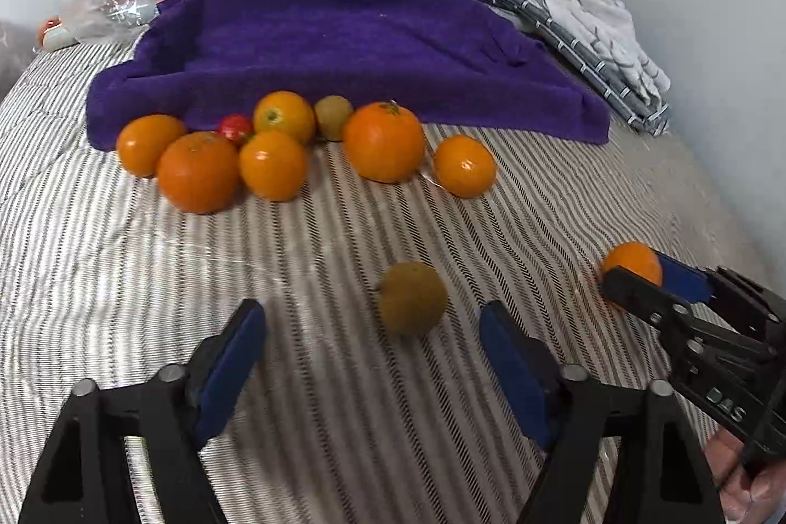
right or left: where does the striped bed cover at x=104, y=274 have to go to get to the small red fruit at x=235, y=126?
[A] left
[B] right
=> [B]
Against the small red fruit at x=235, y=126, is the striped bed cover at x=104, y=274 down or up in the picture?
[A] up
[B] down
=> [B]
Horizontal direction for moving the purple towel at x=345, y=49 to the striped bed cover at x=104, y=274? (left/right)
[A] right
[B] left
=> [B]
